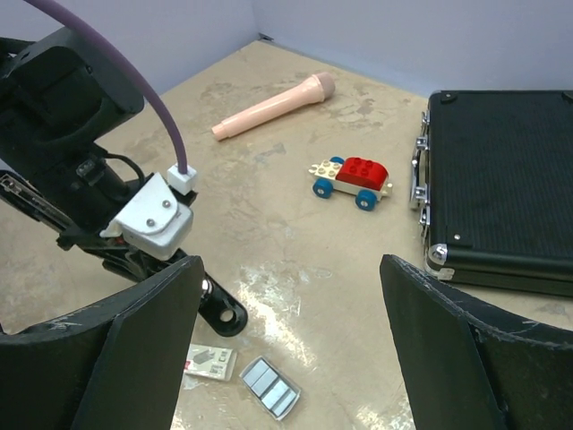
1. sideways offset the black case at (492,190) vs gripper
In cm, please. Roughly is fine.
Best guess: 22 cm to the right.
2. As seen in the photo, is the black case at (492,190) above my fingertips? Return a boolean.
True.
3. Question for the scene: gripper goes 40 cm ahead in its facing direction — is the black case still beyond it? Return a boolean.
False
